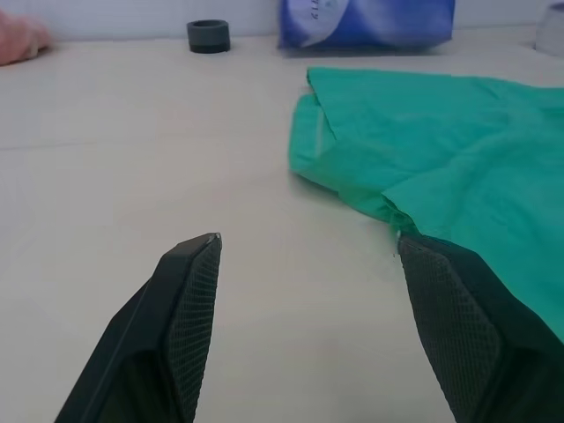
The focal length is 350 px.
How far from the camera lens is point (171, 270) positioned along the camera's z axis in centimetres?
7.4

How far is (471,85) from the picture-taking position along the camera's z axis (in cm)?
36.4

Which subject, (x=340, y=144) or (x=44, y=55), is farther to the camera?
(x=44, y=55)

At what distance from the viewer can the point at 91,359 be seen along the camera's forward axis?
0.06 metres

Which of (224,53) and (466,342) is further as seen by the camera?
(224,53)

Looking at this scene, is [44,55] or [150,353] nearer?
[150,353]

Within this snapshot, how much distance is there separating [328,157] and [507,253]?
114 millimetres

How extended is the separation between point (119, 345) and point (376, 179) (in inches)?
7.31

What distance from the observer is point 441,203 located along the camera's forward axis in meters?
0.21

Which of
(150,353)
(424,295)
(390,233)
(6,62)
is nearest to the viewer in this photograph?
(150,353)

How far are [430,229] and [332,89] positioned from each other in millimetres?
212

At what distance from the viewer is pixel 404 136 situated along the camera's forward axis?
26.9cm

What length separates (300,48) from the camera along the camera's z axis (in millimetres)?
550

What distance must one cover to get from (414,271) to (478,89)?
1.130 ft

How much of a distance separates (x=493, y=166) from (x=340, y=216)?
112 millimetres

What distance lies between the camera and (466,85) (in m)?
0.36

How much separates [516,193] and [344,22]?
0.38 meters

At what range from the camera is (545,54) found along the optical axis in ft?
1.76

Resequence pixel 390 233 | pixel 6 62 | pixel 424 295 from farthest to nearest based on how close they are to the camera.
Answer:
1. pixel 6 62
2. pixel 390 233
3. pixel 424 295

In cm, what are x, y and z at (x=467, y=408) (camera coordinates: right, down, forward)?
(3.6, 3.8, 6.7)

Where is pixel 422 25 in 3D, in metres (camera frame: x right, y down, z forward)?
(0.202, -0.272, 0.497)

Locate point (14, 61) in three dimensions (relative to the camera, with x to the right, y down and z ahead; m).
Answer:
(-0.377, -0.214, 0.483)

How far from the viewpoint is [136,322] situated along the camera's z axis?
64 millimetres
